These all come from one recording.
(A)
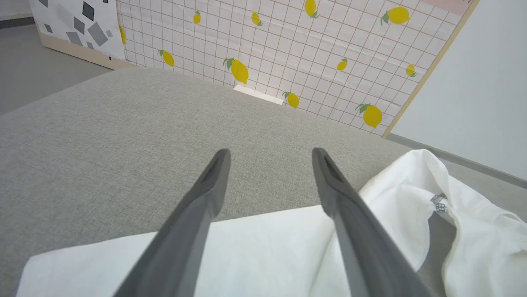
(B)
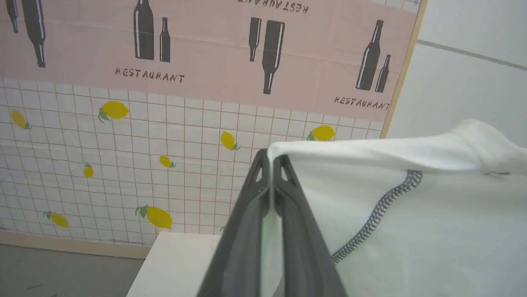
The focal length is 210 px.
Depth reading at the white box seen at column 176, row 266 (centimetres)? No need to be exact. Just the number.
61
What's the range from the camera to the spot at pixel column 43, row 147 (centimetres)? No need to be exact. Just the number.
57
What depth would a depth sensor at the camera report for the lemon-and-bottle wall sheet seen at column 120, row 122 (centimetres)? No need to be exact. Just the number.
56
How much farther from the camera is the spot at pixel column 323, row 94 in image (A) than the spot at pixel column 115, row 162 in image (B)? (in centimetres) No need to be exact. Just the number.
24
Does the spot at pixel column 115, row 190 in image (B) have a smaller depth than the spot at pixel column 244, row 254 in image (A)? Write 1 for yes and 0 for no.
0
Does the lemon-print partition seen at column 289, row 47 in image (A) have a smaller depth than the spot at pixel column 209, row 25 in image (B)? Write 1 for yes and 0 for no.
0
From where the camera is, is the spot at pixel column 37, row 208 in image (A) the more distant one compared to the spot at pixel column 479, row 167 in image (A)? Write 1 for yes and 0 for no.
0
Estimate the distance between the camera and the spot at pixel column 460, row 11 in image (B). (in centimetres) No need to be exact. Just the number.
62
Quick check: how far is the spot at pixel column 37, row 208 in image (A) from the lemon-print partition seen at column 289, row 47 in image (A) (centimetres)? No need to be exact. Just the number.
81
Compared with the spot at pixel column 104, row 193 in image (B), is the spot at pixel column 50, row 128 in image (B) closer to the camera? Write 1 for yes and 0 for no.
1
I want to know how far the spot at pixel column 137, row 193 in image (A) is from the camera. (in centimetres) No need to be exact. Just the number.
19
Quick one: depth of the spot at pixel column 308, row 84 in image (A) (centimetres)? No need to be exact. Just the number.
84
